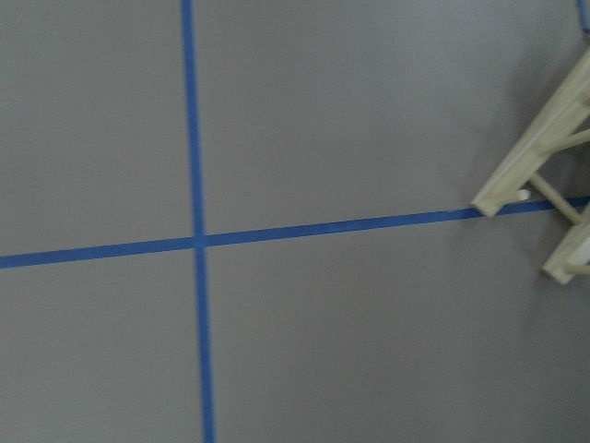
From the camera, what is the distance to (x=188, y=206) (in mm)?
380

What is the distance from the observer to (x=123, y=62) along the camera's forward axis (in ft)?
1.235

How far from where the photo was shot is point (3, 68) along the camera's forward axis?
1.182 ft

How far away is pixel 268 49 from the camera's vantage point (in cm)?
39.9

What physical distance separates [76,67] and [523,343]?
492 mm

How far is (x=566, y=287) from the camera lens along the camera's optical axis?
436 mm

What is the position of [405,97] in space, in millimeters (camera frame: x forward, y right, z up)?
(419, 108, 123)

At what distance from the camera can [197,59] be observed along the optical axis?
38.8 centimetres

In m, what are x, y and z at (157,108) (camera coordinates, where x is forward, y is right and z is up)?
(0.380, -0.122, 0.102)

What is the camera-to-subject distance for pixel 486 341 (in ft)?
1.378

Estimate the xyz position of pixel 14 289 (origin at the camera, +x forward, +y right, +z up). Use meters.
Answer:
(0.353, -0.233, -0.055)

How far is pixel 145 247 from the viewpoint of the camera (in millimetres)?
372

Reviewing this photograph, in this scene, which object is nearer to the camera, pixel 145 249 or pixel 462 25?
pixel 145 249

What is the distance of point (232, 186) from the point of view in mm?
387

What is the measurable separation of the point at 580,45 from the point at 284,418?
0.486 metres

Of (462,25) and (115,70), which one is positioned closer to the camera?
(115,70)

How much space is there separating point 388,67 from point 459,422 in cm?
35.0

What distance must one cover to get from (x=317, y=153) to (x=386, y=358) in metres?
0.204

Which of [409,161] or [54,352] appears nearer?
[54,352]

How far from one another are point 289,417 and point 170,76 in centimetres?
32.5

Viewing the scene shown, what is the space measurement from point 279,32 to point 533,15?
0.886 ft
